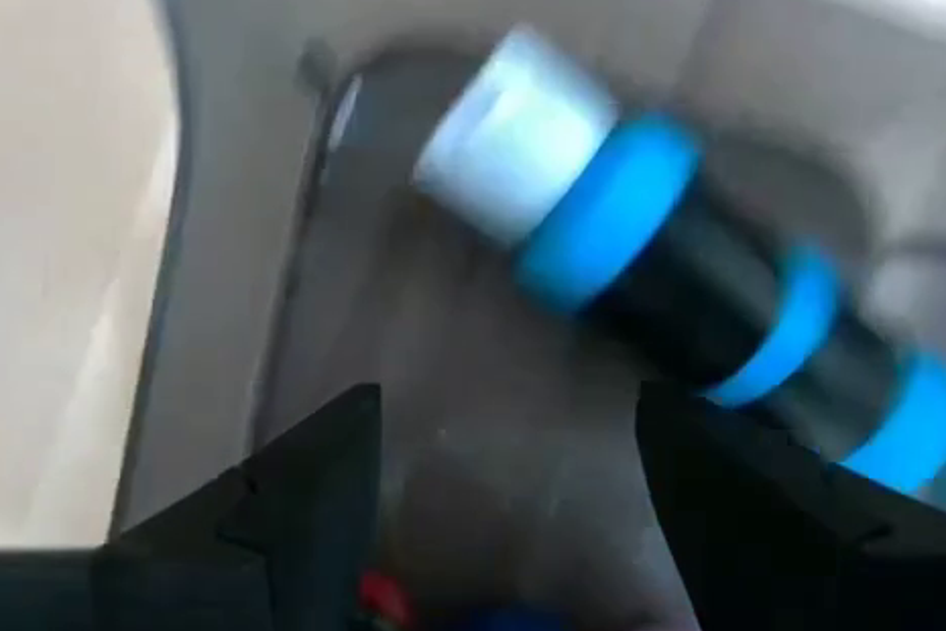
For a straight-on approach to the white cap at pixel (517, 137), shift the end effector 0.00 m to the left and 0.04 m up.
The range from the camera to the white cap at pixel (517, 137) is 0.10 m.
